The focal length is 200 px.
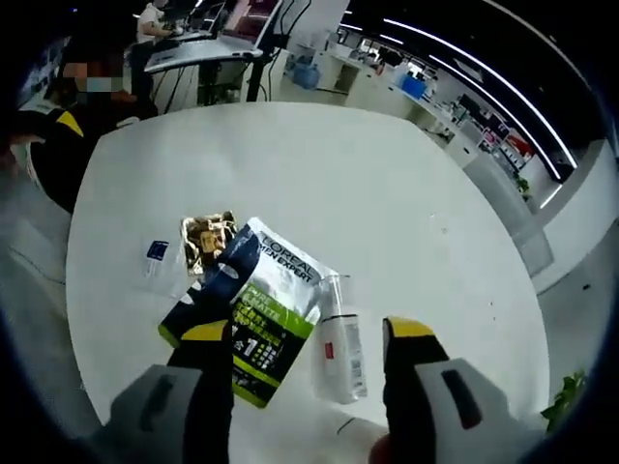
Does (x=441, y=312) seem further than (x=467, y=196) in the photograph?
No

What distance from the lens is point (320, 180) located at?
304 mm

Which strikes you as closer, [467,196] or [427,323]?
[427,323]

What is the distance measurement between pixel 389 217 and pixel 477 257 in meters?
0.270

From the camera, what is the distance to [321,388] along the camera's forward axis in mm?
145

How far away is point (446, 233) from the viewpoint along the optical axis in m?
0.339

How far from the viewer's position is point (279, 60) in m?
1.409

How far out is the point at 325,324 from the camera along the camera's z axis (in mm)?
171

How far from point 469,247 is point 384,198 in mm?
246

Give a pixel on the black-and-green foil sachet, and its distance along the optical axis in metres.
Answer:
(253, 309), 0.170 metres

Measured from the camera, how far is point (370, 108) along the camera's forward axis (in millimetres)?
2214

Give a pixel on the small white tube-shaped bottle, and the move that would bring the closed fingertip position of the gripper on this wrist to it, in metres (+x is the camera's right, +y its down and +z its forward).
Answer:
[338,340], offset (0.014, 0.037, 0.025)

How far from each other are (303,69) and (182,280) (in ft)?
11.547

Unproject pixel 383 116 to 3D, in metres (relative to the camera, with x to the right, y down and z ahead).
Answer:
(0.295, -0.448, 0.660)

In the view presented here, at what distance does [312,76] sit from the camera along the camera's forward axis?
99.79 inches

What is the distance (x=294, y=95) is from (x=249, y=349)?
9.943ft

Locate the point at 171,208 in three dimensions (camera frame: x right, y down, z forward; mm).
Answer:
(-163, -28, 204)

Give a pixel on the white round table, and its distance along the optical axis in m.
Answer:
(290, 164), 0.306 m

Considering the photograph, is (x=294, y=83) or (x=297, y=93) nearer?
(x=297, y=93)

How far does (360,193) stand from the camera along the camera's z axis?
0.315 meters
